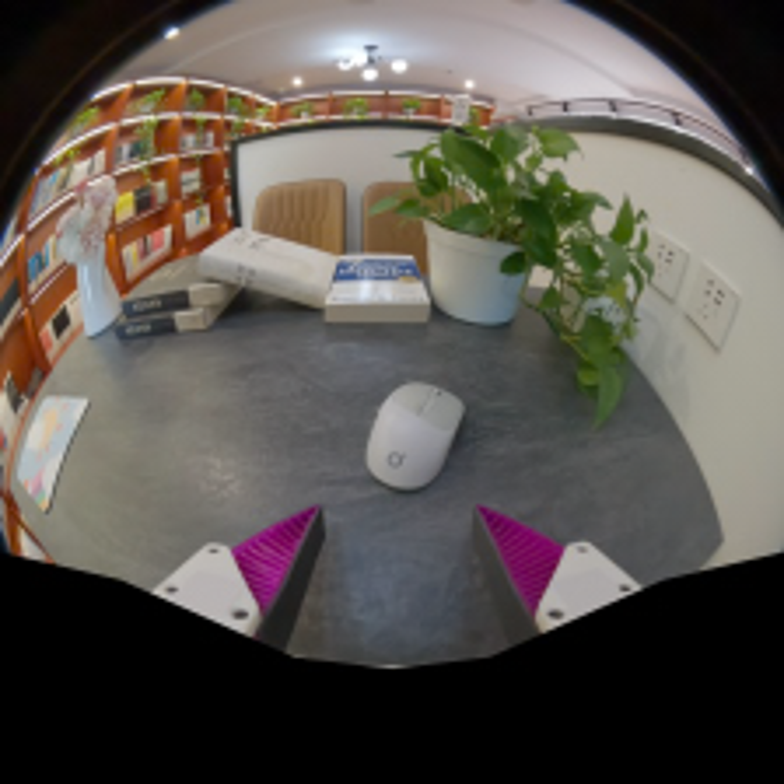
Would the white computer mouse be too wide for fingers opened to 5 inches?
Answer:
Nope.
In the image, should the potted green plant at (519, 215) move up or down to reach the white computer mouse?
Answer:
down
